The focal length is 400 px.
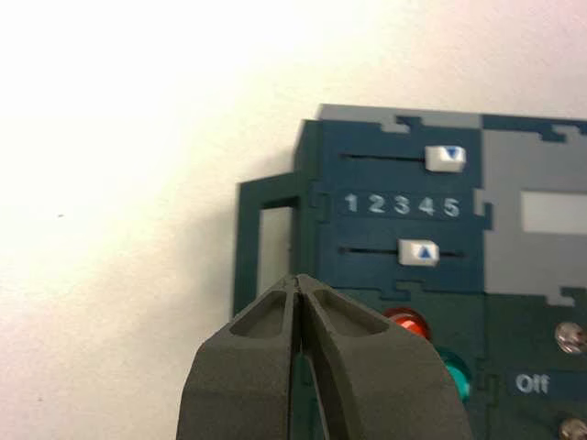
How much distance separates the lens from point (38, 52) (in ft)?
1.052

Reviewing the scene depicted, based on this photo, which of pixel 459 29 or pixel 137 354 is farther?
pixel 459 29

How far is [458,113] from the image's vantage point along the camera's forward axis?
252 mm

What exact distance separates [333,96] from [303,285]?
249 mm

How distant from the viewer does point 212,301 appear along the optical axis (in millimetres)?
308

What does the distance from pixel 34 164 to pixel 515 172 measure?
0.351 m

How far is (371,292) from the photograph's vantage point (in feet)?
0.758

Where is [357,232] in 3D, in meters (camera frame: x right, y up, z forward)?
(0.037, -0.007, 0.235)

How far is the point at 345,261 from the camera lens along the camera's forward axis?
231 mm

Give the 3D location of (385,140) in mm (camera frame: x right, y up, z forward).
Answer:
(55, 48, 244)

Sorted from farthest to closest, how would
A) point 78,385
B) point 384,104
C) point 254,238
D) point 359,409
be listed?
point 384,104 > point 78,385 > point 254,238 > point 359,409

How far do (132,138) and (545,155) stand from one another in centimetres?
29.5

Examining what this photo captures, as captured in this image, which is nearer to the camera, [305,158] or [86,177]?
[305,158]

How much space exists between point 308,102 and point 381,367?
290 millimetres

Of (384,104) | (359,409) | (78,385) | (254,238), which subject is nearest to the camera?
(359,409)

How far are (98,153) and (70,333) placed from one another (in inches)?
5.66

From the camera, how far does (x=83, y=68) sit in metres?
0.322

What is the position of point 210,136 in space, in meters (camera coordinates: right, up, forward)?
(-0.069, 0.069, 0.325)

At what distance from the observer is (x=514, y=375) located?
9.16 inches

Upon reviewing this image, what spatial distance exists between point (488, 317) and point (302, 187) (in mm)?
132

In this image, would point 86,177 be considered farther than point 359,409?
Yes

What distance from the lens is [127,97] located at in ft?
1.057

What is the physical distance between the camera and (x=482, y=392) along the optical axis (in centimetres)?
23.0
